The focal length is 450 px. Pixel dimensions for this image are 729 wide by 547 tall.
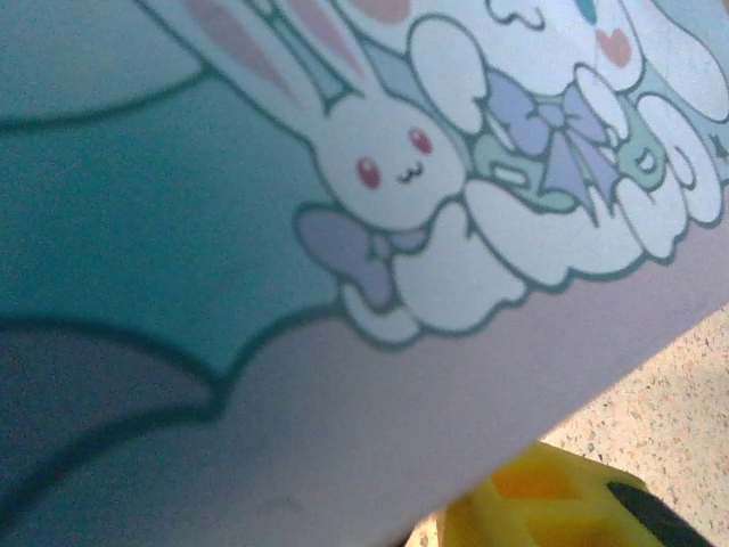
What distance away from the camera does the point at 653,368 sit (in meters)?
0.184

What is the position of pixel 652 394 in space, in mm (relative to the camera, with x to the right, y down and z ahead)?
(117, 50, 179)

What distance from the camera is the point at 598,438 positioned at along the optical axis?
0.504 ft

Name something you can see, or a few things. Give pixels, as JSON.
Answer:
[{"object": "tin", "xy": [342, 228]}]

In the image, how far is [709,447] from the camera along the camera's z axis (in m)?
0.192

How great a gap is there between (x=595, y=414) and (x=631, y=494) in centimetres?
10.8

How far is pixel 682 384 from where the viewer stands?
0.194 m

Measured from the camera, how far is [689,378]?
0.199m

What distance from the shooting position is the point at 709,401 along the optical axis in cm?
20.3

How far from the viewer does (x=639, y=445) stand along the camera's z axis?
0.165 meters

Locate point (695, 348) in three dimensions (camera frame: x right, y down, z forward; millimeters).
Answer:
(158, 36, 209)

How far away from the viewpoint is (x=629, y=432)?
0.538 feet
